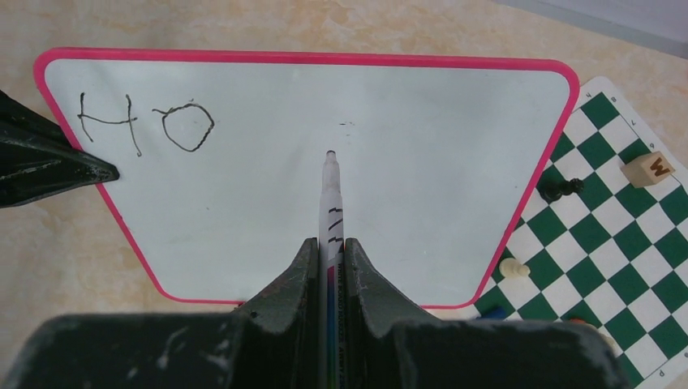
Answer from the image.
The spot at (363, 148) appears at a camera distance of 10.3 in.
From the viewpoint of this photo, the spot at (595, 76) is 17.7 in away.
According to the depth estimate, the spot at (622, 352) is 16.0 in from the camera.
